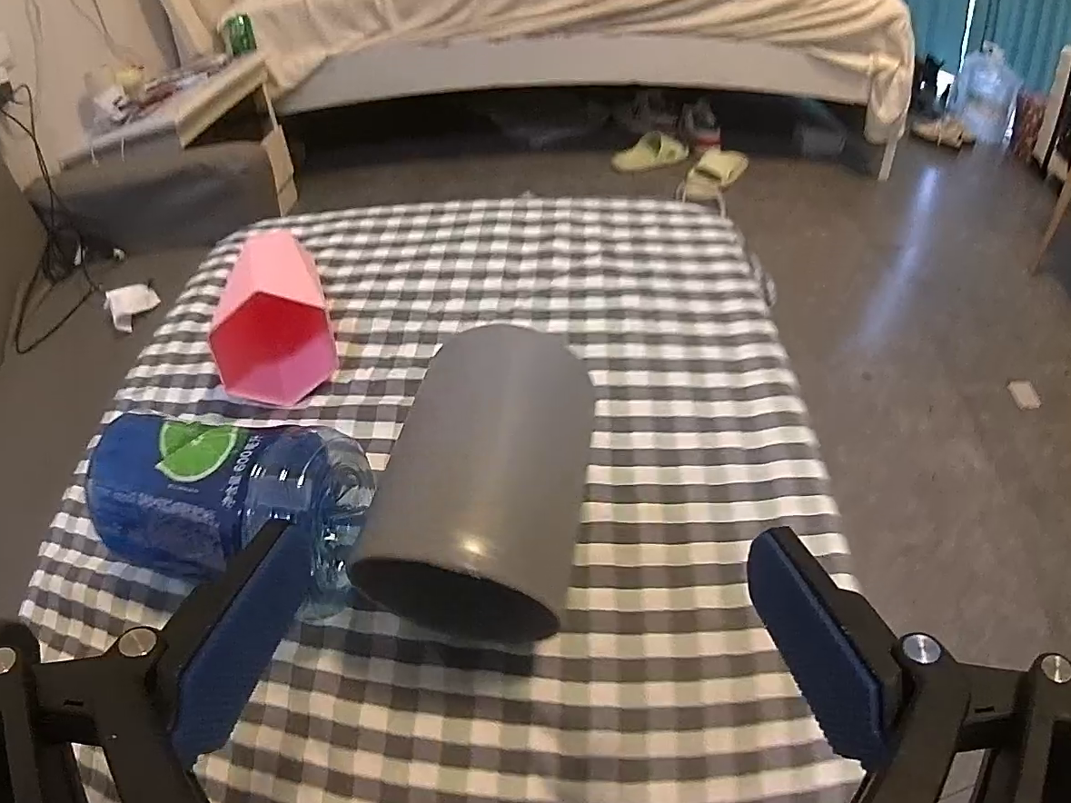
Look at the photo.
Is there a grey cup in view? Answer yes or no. yes
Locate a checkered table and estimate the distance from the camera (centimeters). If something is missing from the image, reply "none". (x=623, y=758), 15.4cm
